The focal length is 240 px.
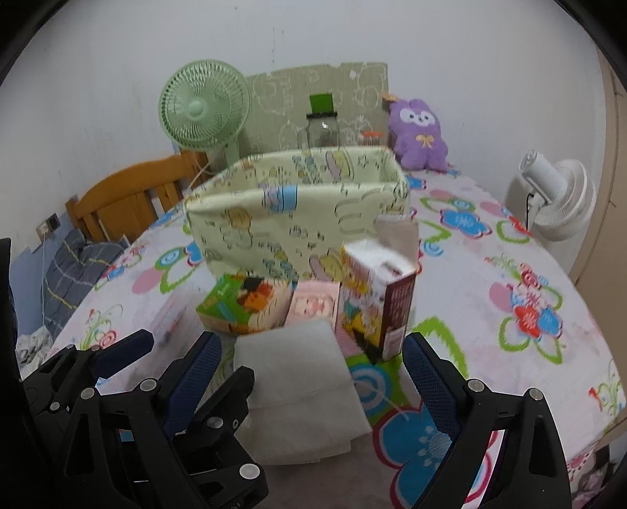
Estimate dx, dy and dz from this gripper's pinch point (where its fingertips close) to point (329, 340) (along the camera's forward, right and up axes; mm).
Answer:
(18, 10, -9)

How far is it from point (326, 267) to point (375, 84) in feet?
1.917

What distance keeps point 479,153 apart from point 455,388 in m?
0.780

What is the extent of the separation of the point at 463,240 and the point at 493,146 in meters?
0.577

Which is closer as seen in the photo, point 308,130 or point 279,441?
point 279,441

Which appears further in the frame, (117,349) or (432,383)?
(117,349)

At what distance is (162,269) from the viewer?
29.3cm

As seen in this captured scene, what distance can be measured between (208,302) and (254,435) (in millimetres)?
120

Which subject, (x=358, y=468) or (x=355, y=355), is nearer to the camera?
(x=358, y=468)

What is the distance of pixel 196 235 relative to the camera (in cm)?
20.7

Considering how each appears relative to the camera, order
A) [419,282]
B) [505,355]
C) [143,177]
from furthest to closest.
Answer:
[143,177]
[419,282]
[505,355]

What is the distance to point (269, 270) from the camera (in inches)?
8.83

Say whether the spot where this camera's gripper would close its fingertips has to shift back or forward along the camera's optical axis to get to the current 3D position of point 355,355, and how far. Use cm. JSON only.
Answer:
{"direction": "forward", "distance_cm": 3.7}

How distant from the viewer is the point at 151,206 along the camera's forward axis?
76.0 cm

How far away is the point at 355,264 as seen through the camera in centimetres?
13.8

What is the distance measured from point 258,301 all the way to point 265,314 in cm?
1.4

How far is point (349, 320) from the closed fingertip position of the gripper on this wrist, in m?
0.044

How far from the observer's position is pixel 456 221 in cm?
29.4

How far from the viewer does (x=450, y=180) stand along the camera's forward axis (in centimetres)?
42.6

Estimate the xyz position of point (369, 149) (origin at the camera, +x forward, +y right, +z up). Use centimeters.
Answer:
(27.0, 7.3, 14.8)

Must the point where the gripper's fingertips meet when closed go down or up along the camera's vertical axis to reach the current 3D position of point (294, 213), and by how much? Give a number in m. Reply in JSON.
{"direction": "up", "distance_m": 0.077}

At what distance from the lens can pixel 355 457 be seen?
0.352 feet

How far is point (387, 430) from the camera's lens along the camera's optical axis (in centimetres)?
11.8

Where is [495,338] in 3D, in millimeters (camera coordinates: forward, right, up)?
(149, 151, -58)

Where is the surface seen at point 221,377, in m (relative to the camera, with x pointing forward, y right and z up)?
(0.162, -0.068, -0.084)

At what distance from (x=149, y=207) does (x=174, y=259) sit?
65.1 cm

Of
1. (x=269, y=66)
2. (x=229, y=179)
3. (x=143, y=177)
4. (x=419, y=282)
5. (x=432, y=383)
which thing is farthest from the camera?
(x=143, y=177)
